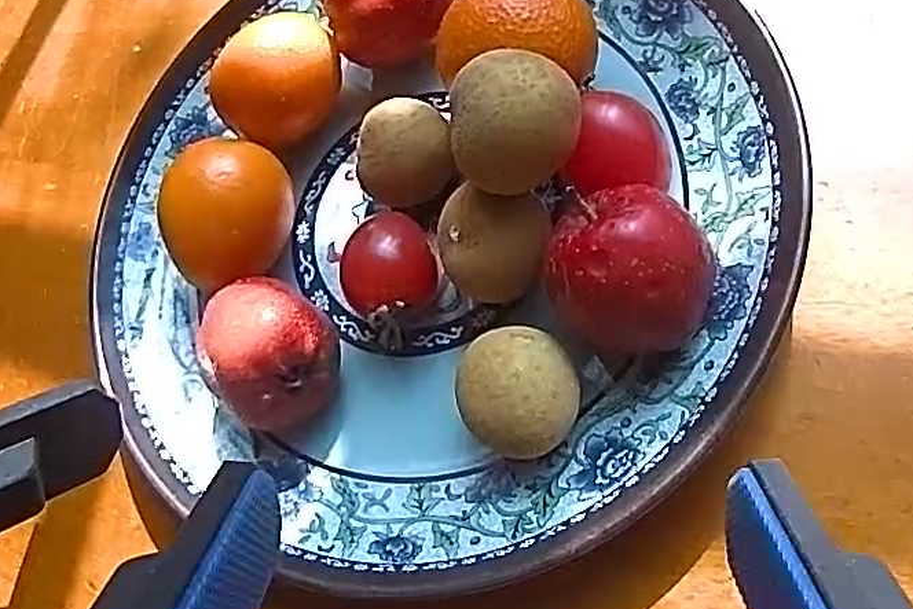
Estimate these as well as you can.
<question>Would a 6.3 centimetres slot accommodate the red apple located at <630, 266> widthwise? True or false?</question>
<answer>True</answer>
<question>Would a 4 centimetres slot accommodate the brown round fruit located at <516, 110> widthwise? True or false?</question>
<answer>True</answer>
<question>Would a 0.9 centimetres slot accommodate the small red tomato located at <385, 266> widthwise? True or false?</question>
<answer>False</answer>
<question>Find the depth of the brown round fruit located at <516, 110>. Answer in centimeters. Just the number.</question>
<answer>15.5</answer>
